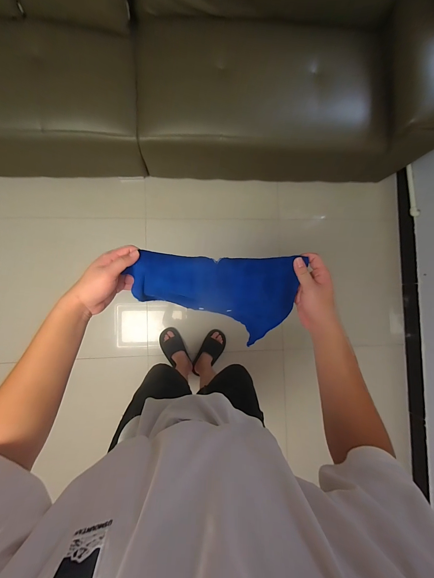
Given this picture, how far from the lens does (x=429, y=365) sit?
1.45 meters

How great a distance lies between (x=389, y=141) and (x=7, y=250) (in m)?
2.03

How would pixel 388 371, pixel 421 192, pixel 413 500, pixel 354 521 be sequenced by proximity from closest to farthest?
pixel 354 521
pixel 413 500
pixel 421 192
pixel 388 371

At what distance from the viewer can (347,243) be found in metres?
1.95

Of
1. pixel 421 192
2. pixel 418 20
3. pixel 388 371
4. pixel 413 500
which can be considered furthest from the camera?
pixel 388 371

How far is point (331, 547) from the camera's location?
230mm

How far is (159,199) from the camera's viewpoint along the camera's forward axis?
1.56 m

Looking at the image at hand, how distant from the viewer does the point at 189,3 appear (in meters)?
1.09

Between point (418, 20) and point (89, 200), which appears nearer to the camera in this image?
point (418, 20)

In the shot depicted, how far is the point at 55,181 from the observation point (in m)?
1.49

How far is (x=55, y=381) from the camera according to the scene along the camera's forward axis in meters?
0.38

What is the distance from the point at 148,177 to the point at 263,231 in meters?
0.74

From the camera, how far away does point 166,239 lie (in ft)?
4.98

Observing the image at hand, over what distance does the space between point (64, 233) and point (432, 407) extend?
229.0 cm

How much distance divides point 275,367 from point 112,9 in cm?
180.0

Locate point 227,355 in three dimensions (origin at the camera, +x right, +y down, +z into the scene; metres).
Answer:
(0.064, 0.391, 1.490)

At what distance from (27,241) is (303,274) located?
1564 mm

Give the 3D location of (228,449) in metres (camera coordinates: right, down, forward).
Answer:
(0.017, 0.234, 0.371)

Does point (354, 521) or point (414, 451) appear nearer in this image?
point (354, 521)

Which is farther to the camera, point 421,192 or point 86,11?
point 421,192

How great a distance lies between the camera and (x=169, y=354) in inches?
55.46

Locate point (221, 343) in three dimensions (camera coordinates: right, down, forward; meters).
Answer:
(0.024, 0.305, 1.429)

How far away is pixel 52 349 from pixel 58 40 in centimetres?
137.7
